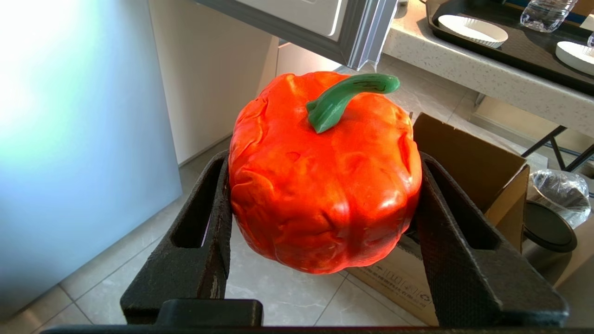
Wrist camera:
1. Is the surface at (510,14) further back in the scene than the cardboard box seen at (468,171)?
no
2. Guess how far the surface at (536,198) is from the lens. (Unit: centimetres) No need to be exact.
About 105 centimetres from the camera.
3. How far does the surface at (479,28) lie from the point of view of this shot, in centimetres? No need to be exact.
Somewhere near 49 centimetres.
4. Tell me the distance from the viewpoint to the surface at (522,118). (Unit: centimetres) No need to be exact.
I'd estimate 176 centimetres.
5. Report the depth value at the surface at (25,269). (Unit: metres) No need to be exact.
Its depth is about 0.78 metres.
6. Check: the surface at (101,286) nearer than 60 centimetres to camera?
no
